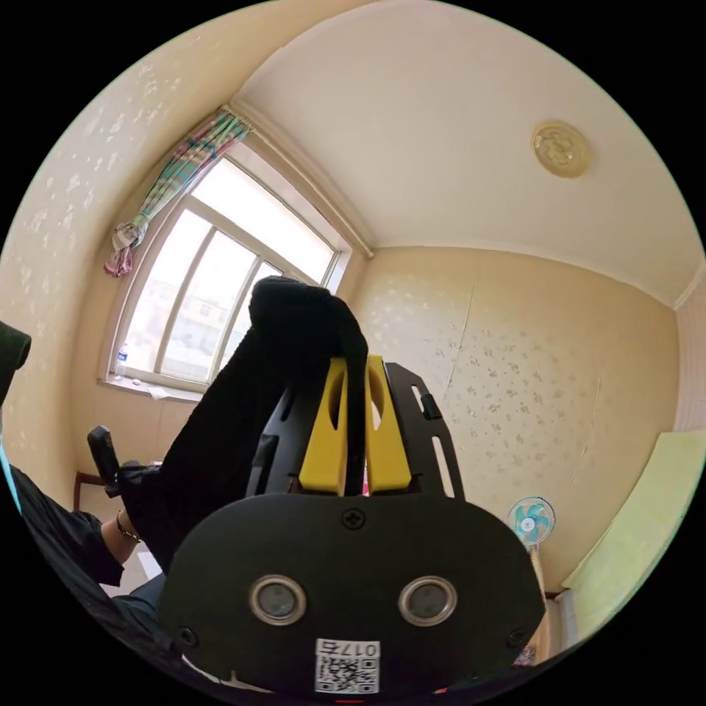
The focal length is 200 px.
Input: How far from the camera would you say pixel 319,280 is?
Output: Pixel 319,280 sits about 227.6 cm away.
